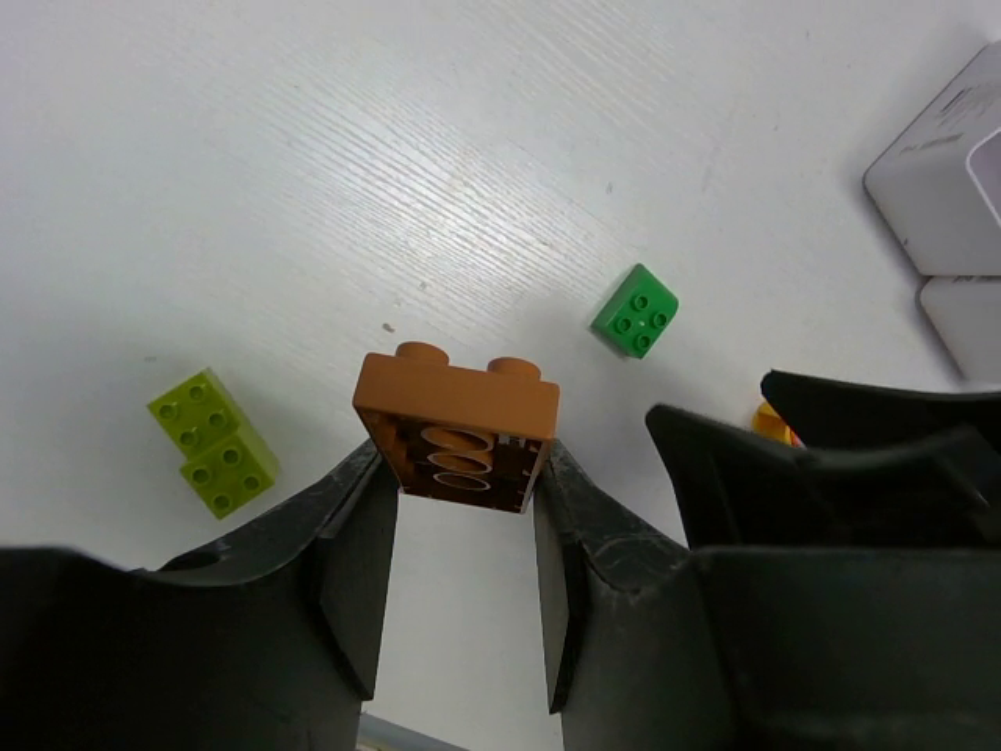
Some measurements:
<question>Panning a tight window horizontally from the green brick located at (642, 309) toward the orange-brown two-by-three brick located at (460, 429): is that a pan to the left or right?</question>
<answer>Left</answer>
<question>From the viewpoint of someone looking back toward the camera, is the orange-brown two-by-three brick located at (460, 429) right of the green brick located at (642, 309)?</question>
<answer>Yes</answer>
